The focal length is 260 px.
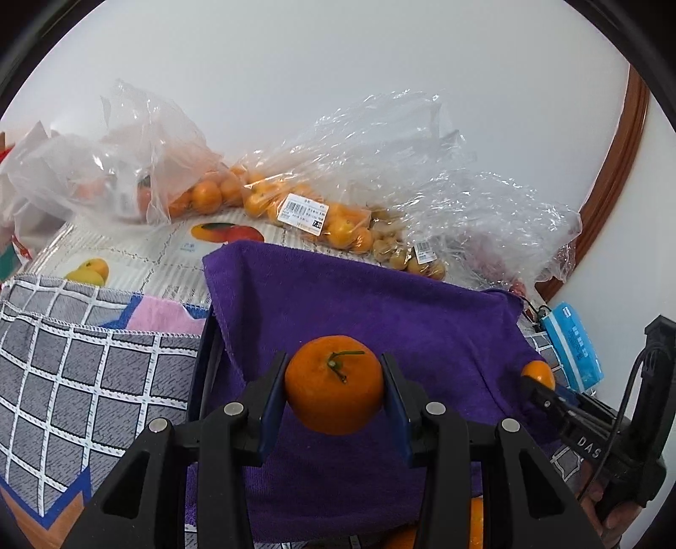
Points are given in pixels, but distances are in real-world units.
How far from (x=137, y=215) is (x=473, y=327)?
393 mm

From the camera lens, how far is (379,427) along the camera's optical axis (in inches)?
6.43

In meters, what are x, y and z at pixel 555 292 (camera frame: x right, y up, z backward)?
(0.596, 0.005, -0.510)

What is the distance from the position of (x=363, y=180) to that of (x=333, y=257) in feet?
0.437

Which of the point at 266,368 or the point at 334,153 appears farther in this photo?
the point at 334,153

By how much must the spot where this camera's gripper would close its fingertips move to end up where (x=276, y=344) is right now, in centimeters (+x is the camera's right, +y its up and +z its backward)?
(-4.3, -0.3, -5.7)

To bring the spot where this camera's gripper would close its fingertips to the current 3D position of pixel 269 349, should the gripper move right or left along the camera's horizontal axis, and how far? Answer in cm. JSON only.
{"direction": "left", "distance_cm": 4.6}

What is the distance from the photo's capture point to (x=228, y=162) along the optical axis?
0.309m

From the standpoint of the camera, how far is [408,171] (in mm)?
303

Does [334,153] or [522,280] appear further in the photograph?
[522,280]

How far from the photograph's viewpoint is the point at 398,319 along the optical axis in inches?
9.80

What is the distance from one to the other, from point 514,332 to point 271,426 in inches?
11.83

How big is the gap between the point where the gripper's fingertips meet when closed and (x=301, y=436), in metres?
0.059

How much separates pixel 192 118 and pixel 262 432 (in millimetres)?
397

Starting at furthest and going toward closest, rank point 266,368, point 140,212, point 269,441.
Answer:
point 140,212, point 266,368, point 269,441

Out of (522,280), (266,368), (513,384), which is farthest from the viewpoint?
(522,280)

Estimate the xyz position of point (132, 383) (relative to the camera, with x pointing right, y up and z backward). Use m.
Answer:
(-0.133, -0.059, -0.125)

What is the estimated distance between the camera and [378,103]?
0.228 metres

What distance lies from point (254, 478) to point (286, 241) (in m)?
0.240

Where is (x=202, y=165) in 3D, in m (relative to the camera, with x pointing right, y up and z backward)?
(-0.139, 0.137, -0.226)

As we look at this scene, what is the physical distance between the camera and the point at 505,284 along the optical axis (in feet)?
1.080

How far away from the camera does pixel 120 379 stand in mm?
123

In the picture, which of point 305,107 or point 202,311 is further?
point 305,107

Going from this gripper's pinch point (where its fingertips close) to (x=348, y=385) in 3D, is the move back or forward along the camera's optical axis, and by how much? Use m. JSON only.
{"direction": "back", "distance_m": 0.041}

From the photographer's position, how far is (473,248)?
307 millimetres

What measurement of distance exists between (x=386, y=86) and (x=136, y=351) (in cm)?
40.9

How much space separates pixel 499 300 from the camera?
0.285 m
